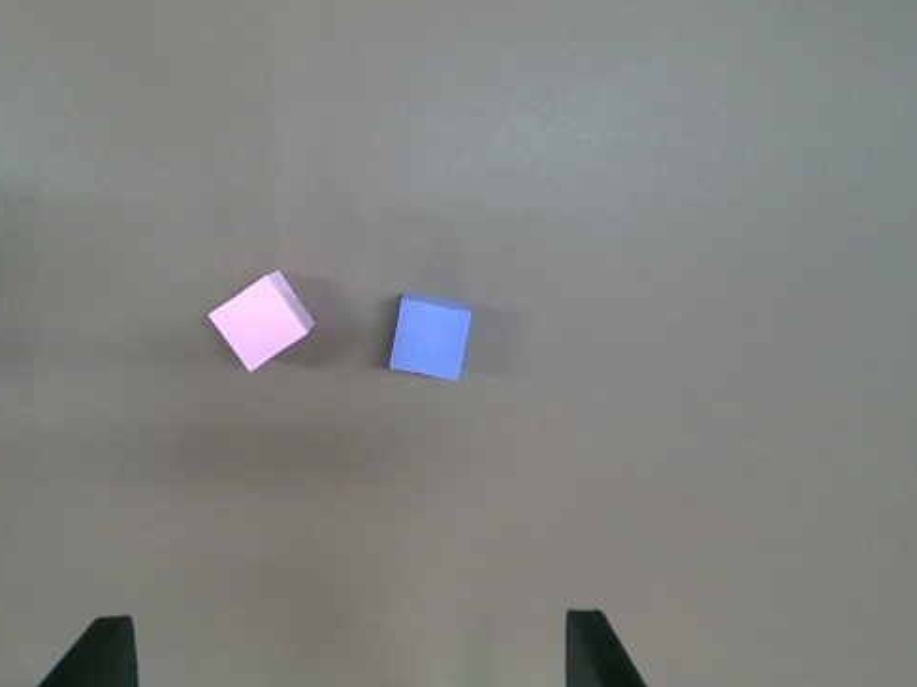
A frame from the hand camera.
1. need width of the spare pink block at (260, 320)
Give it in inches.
about 2.8 inches
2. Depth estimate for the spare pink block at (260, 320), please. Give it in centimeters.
about 60.8 centimeters
